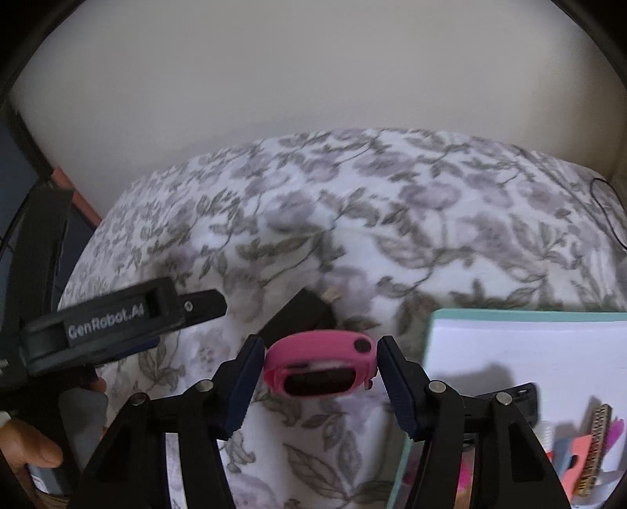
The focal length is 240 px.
Tell me the distance between point (405, 374) and the floral blanket @ (392, 219). Answer in inches. No need to be exact. Answer: Around 7 inches
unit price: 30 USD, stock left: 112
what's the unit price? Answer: The unit price is 30 USD.
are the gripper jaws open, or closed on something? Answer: closed on something
Estimate the distance between the camera and point (329, 462). Answer in inches. No need to be exact. Answer: Around 5 inches
Is point (349, 114) less than 6 inches away from where the picture was taken? Answer: No
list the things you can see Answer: A pink sharpener-like item, a black block, a patterned sheet, a white bin with a teal rim holding small items, a black gripper and part of a hand.
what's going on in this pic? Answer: A black two-jaw gripper holds a small pink object above a flower-print sheet, next to an open container of small items.
